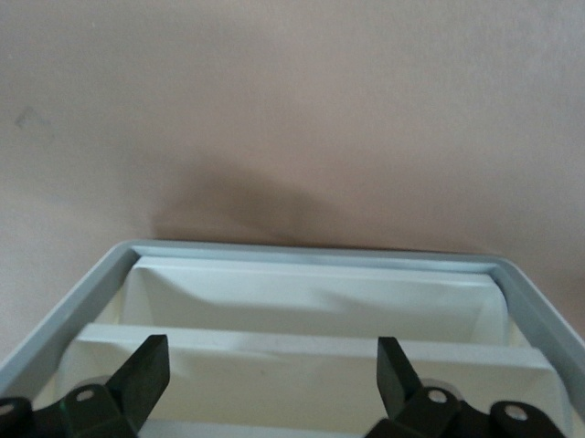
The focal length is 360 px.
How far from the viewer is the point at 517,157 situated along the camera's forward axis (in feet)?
0.713

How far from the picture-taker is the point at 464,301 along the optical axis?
24.0 cm

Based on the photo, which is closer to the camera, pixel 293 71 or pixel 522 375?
pixel 522 375

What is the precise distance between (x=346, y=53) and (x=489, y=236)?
157 mm

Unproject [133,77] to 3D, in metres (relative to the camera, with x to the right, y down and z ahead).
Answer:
(-0.100, -0.090, 0.217)

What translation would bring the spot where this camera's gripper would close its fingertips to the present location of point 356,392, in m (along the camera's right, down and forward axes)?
(0.042, 0.025, 0.017)

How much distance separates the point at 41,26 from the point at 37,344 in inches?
7.15

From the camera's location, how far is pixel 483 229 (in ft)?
0.798

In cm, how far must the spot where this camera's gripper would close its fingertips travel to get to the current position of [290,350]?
1.6

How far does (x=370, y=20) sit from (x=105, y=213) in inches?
8.85

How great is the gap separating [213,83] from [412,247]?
174 mm

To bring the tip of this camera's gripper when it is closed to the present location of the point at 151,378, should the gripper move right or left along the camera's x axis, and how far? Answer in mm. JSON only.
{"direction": "left", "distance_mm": 44}

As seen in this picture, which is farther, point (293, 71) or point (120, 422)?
point (293, 71)

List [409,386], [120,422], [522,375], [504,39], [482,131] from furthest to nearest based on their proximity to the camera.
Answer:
1. [482,131]
2. [504,39]
3. [522,375]
4. [409,386]
5. [120,422]

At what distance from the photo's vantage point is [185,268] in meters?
0.250

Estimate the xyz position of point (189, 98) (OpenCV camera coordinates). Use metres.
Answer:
(-0.066, -0.078, 0.220)

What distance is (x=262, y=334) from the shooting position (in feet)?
0.616

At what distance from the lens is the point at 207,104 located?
0.724ft

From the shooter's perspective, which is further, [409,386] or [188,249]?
[188,249]

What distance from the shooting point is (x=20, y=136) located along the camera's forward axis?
0.801 feet

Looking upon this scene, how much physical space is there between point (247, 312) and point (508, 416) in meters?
0.195

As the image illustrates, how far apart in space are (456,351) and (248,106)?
180mm

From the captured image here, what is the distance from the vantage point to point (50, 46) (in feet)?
0.701

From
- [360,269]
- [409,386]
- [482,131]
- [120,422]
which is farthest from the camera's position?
[360,269]

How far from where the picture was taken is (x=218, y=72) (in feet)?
0.692

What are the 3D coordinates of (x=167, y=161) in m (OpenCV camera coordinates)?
(-0.088, -0.042, 0.242)

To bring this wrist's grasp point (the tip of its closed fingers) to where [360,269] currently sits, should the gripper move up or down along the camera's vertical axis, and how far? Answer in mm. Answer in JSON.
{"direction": "up", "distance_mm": 30}
